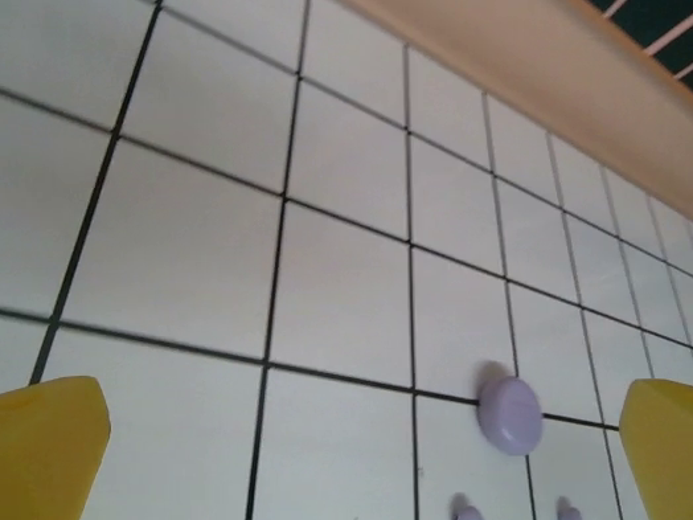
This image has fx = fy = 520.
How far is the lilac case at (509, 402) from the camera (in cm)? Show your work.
Physical span ≈ 4.9 cm
Endpoints: (509, 373), (509, 454)
Span in the image = 454 − 373 = 81 px
Distance from the camera = focal length × physical span ÷ span in the image = 520 × 4.9 ÷ 81 = 31.5 cm
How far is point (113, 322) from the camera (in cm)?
23.3
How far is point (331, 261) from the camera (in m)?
0.320
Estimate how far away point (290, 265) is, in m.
0.301
